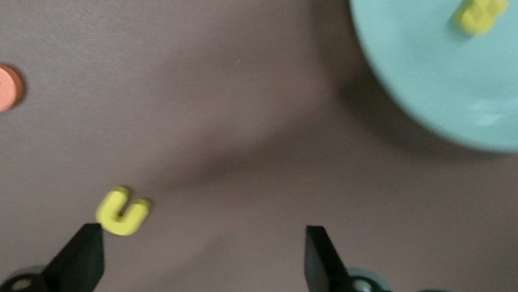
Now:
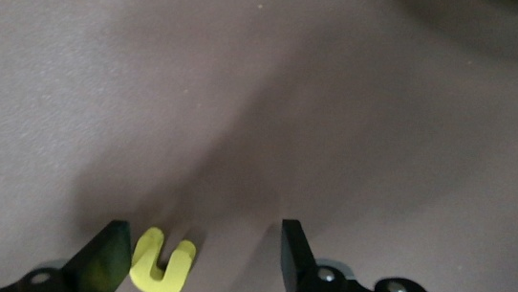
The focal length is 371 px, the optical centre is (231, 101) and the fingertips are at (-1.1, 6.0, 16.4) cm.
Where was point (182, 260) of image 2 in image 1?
[139, 211]
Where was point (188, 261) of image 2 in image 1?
[144, 213]
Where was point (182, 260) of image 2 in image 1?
[139, 211]
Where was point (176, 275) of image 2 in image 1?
[132, 221]
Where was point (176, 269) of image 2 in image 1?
[133, 217]
